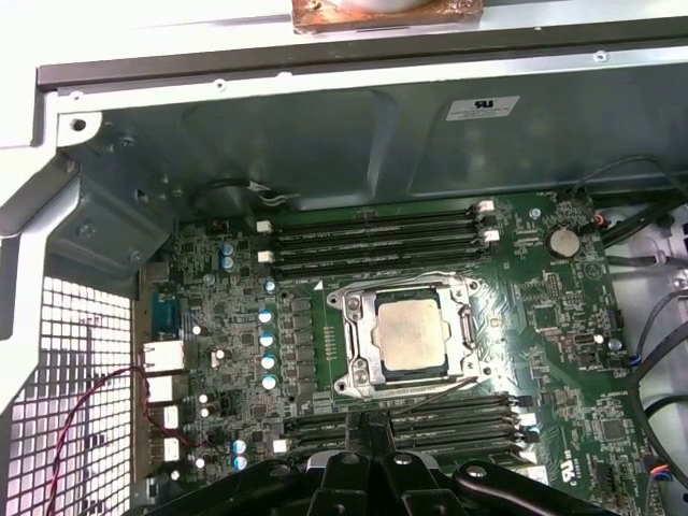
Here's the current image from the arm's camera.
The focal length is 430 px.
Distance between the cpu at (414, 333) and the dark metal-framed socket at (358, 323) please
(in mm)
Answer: 36 mm
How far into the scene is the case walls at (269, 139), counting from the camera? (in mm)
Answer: 205 mm
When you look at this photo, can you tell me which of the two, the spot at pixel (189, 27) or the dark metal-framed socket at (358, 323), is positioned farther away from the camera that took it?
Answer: The spot at pixel (189, 27)
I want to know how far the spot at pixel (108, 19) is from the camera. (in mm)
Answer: 346 mm
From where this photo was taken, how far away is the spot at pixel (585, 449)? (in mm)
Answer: 266 mm
